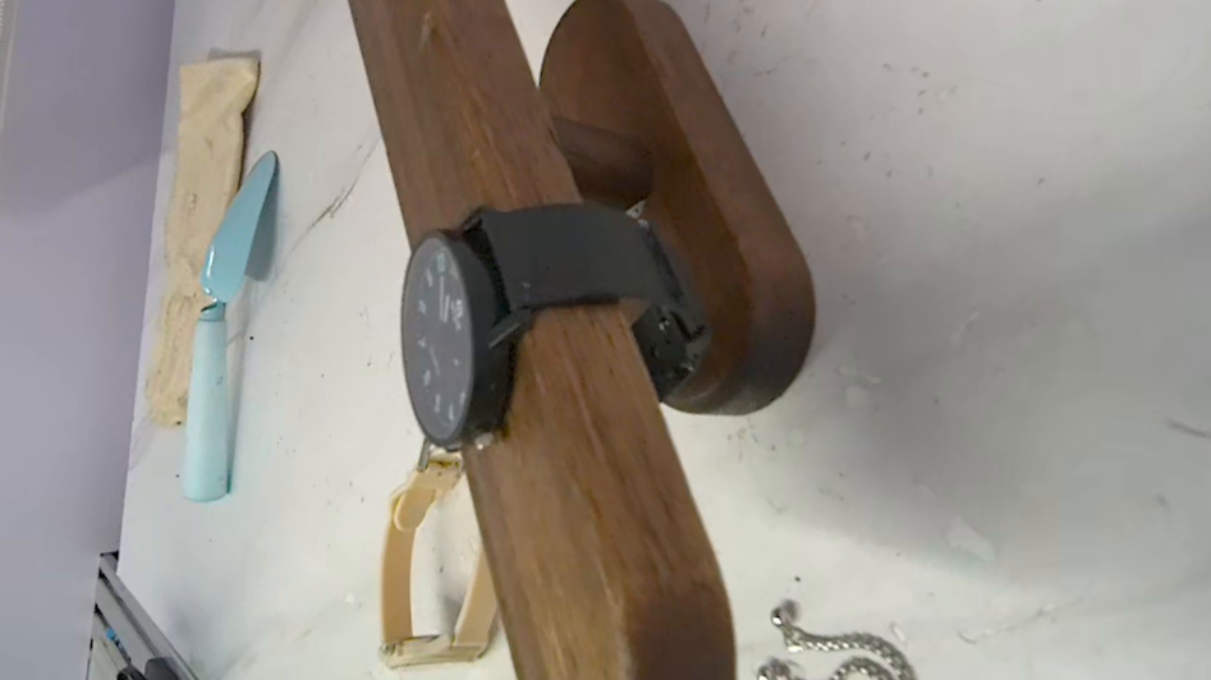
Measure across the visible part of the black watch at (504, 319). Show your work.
True size ≈ 5.8 cm
Endpoints: (402, 345), (681, 276)
Size in pixels = sqrt((681 - 402)^2 + (345 - 276)^2) = 287 px
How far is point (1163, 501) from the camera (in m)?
0.148
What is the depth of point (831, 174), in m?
0.208
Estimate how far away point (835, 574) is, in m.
0.196
